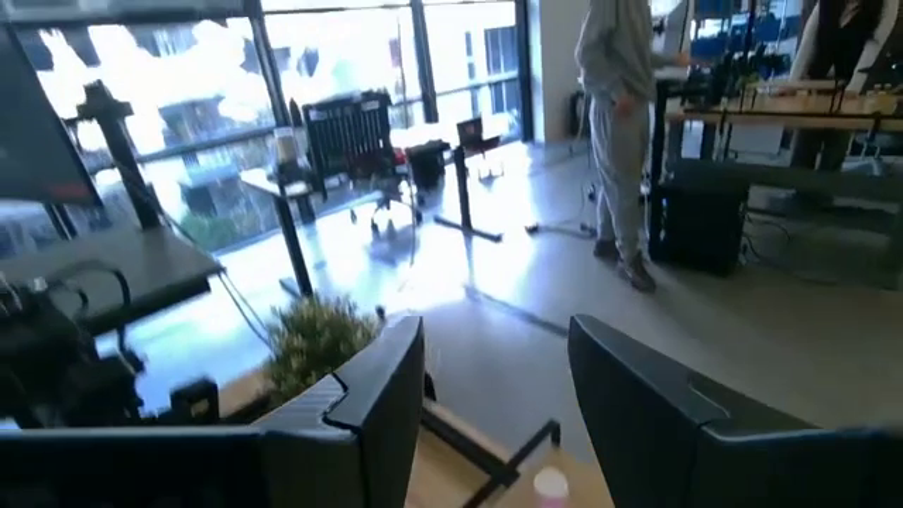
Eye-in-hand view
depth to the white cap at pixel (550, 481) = 0.368 m
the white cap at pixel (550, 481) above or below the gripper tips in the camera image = below
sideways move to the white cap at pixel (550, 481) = right: 0.062 m
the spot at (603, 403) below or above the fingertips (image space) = below
